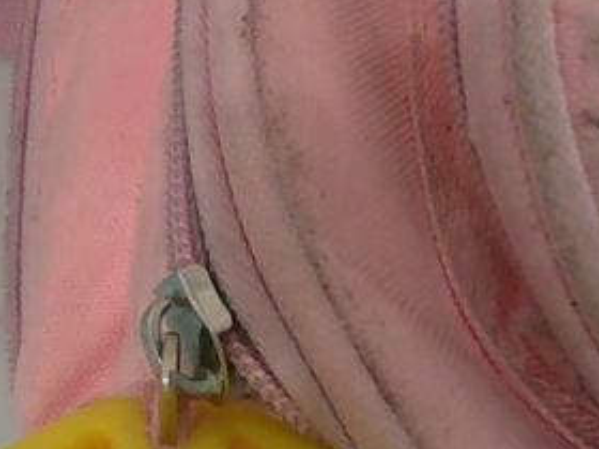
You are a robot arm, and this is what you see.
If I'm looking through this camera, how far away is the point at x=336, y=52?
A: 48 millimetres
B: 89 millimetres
B
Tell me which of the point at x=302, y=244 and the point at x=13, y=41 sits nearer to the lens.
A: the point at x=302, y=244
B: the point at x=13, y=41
A
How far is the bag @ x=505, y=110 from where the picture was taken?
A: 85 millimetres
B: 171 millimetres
A
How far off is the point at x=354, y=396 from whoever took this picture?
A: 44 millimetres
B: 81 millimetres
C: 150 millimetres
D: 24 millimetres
B
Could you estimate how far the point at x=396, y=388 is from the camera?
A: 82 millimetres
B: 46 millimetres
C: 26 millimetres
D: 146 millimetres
A
